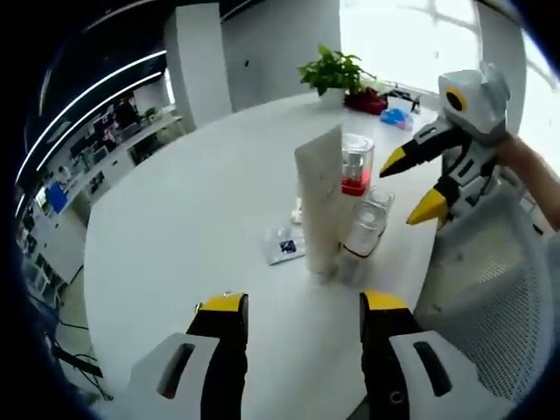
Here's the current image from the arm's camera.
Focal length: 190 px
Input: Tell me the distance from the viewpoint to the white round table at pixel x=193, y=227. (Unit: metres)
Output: around 0.324 m
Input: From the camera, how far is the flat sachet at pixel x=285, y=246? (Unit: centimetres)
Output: around 27.8 cm
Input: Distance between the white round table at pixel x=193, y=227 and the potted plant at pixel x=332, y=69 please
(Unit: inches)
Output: around 37.6 in
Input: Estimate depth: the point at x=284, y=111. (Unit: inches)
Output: around 35.3 in
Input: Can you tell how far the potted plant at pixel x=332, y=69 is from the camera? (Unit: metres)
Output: around 0.725 m
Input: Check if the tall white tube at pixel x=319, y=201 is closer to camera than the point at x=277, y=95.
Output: yes
